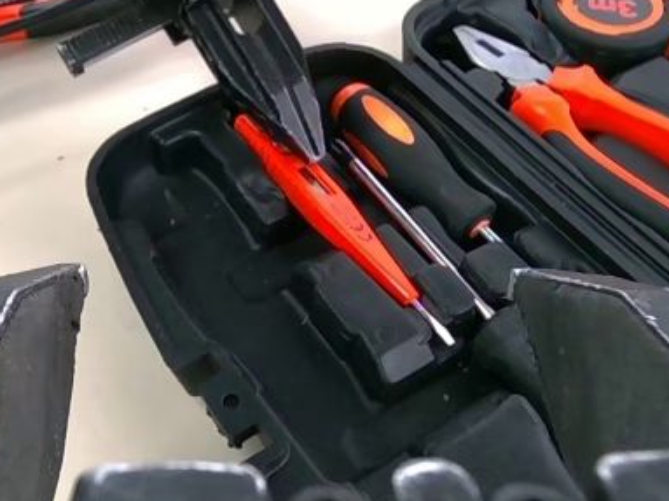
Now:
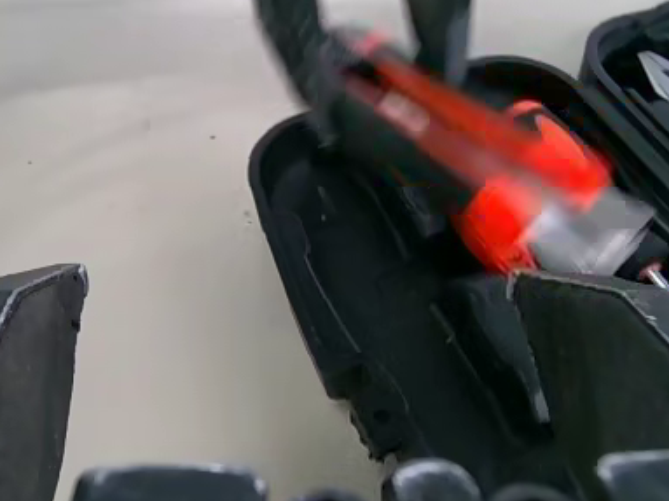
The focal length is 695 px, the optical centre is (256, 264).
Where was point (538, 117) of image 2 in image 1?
[365, 98]
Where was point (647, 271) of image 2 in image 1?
[477, 228]
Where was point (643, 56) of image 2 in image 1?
[458, 30]
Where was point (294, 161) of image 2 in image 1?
[139, 169]
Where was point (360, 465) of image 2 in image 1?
[228, 455]
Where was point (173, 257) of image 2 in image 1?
hidden
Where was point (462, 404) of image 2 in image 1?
[318, 379]
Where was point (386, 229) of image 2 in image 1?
[234, 223]
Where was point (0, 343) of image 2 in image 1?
on the gripper
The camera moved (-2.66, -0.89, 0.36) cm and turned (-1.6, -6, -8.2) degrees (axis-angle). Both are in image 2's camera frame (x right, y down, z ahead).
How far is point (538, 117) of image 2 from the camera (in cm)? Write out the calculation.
In image 1: (365, 98)
Lens distortion: small
Corrected for the turn = (365, 98) rotated by (1.6, 6, 8.2) degrees = (467, 96)
Disparity in x = 467 - 538 = -71 px
Pixels from centre = 467 - 256 = 211 px
Depth = (focal length * move right - pixels from centre * move ahead) / disparity = (695 * (-2.66) - 211 * 0.36) / (-71) = (-1848.7 - 75.96) / (-71) = -1924.66 / (-71) = 27.1 cm
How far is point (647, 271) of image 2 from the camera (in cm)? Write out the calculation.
In image 1: (477, 228)
Lens distortion: small
Corrected for the turn = (477, 228) rotated by (1.6, 6, 8.2) degrees = (565, 245)
Disparity in x = 565 - 647 = -82 px
Pixels from centre = 565 - 256 = 309 px
Depth = (focal length * move right - pixels from centre * move ahead) / disparity = (695 * (-2.66) - 309 * 0.36) / (-82) = (-1848.7 - 111.24) / (-82) = -1959.94 / (-82) = 23.9 cm
